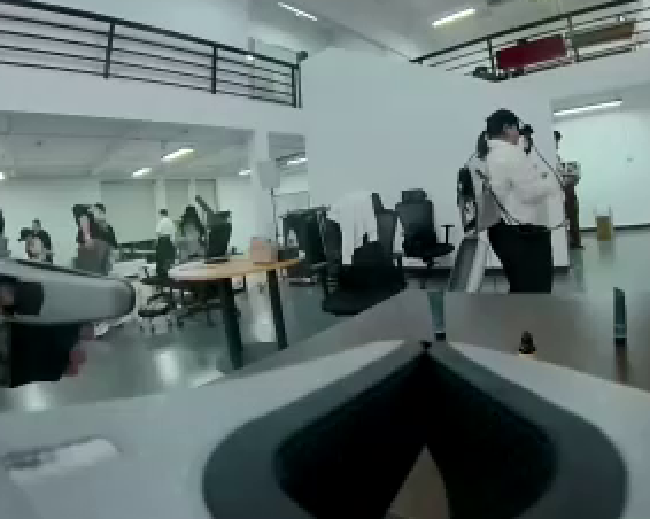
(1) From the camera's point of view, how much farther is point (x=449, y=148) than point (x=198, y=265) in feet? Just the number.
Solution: 3.8
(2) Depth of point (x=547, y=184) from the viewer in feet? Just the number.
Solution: 4.8
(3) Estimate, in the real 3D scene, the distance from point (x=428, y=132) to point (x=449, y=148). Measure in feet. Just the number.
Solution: 1.2
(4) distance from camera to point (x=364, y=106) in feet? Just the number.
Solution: 15.0
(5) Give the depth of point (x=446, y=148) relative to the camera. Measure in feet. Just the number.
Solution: 12.7
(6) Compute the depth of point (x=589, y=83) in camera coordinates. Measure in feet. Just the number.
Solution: 11.3
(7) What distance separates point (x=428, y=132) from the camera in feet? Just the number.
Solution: 13.1
